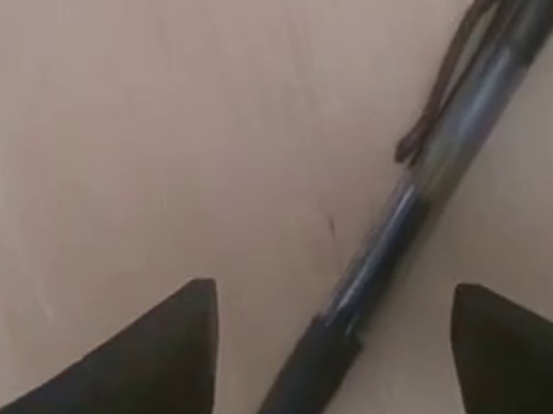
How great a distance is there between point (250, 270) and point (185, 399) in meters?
0.042

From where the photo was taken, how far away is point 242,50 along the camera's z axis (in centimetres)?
12.0

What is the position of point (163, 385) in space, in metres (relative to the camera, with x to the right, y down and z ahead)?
(-0.013, 0.020, 0.073)

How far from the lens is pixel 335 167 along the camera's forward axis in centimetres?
12.0

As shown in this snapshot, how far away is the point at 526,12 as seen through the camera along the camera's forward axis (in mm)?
112

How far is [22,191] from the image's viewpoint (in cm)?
12.7

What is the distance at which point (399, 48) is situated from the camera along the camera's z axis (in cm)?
11.7

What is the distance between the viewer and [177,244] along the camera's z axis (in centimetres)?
12.4

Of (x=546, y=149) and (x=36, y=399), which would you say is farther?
(x=546, y=149)

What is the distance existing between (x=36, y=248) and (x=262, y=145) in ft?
0.163

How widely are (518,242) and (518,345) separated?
0.119 feet

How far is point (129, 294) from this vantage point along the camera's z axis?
0.126 metres

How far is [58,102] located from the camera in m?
0.125

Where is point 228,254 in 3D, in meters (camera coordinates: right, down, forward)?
(-0.009, 0.009, 0.123)

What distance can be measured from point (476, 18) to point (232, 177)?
52 mm

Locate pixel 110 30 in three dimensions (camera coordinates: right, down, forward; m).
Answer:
(-0.032, -0.033, 0.123)

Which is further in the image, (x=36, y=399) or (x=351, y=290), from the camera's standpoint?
(x=351, y=290)

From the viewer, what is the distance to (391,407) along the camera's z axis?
0.400 feet

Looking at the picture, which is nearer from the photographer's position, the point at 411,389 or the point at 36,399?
the point at 36,399

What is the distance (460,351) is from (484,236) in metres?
0.024

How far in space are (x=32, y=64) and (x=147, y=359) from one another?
0.245ft
